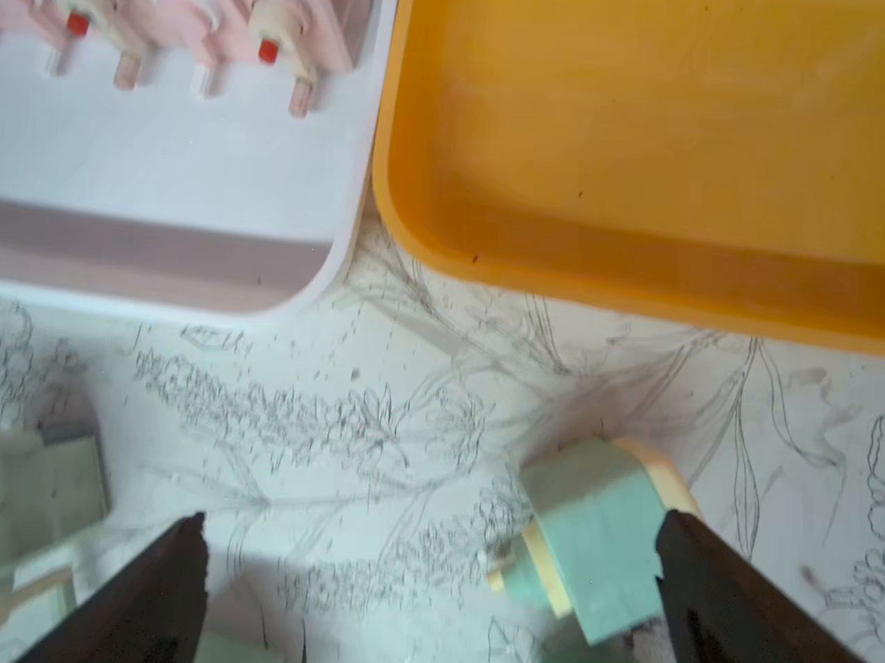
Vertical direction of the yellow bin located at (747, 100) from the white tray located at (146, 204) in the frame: up
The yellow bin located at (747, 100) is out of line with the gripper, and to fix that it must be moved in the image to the left.
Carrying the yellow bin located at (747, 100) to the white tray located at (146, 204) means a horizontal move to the left in the frame.
